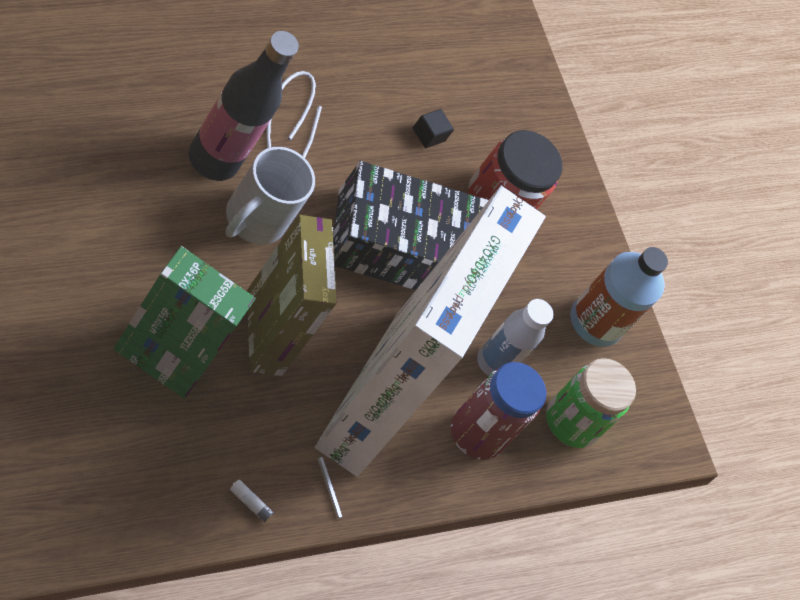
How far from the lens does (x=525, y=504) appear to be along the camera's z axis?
276.3cm

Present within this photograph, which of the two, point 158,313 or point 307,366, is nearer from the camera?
point 158,313

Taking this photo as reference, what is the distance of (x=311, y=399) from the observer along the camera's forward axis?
272.3cm

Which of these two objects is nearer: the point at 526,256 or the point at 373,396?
the point at 373,396

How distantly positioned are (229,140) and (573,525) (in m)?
1.169

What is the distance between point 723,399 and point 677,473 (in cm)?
107.8

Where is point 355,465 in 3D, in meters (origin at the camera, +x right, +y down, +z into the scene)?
(-0.047, 0.173, 2.685)

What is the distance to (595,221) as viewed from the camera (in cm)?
298.5

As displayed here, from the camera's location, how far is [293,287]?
2610 mm

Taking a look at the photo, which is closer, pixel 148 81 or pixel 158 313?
pixel 158 313

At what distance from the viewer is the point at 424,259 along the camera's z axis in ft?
9.142

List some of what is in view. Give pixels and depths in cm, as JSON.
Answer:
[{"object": "jar", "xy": [519, 168], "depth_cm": 285.6}, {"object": "bottle", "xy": [515, 336], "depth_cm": 275.6}]

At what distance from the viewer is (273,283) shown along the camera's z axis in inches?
105.25

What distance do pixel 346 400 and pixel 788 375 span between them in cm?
145.8

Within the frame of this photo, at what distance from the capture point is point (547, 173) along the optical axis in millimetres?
2868

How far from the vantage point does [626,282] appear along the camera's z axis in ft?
9.223

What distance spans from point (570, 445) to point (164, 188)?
1.720ft

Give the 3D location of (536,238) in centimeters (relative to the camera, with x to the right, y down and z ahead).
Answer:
(15.6, -7.0, 294.0)
